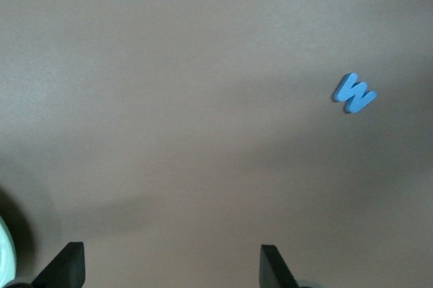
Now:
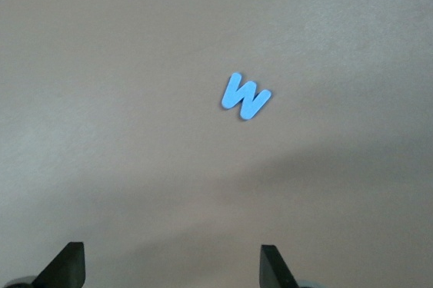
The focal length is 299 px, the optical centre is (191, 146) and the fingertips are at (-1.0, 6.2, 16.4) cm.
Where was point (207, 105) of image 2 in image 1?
[322, 96]
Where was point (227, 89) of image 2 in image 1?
[344, 86]
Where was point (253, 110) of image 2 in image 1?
[359, 107]
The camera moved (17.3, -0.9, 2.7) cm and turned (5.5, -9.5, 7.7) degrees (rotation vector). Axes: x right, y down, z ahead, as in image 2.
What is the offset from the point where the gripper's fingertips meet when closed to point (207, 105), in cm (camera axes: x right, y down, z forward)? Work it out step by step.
Same point in image 1: (322, 96)
Lens distortion: small
Without the rotation = (322, 96) rotated by (-5.5, 9.5, -7.7) degrees = (377, 100)
Disparity in x = 377 - 207 = 170 px
Pixels from centre = 377 - 191 = 186 px
Depth = (focal length * move right - pixels from centre * move ahead) / disparity = (299 * 17.3 - 186 * 2.7) / 170 = (5172.7 - 502.2) / 170 = 4670.5 / 170 = 27.5 cm
Right of the camera = (x - centre x) * depth / focal length = (207 - 191) * 27.5 / 299 = 1.5 cm
Down from the camera = (y - centre y) * depth / focal length = (105 - 146) * 27.5 / 299 = -3.8 cm
From the fingertips = (right, down, depth) - fingertips = (1.5, -3.8, 27.5) - (-1.0, 6.2, 16.4) = (2.5, -10.0, 11.1) cm
If I closed now, would that point be between the fingertips? no
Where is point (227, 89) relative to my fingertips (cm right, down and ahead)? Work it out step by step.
Same point in image 1: (344, 86)
Lens distortion: small
Without the rotation = (344, 86) rotated by (-5.5, 9.5, -7.7) degrees = (400, 86)
Disparity in x = 400 - 227 = 173 px
Pixels from centre = 400 - 191 = 209 px
Depth = (focal length * move right - pixels from centre * move ahead) / disparity = (299 * 17.3 - 209 * 2.7) / 173 = (5172.7 - 564.3) / 173 = 4608.4 / 173 = 26.6 cm
Right of the camera = (x - centre x) * depth / focal length = (227 - 191) * 26.6 / 299 = 3.2 cm
Down from the camera = (y - centre y) * depth / focal length = (89 - 146) * 26.6 / 299 = -5.1 cm
From the fingertips = (right, down, depth) - fingertips = (3.2, -5.1, 26.6) - (-1.0, 6.2, 16.4) = (4.2, -11.3, 10.2) cm
If I closed now, would that point be between the fingertips? no
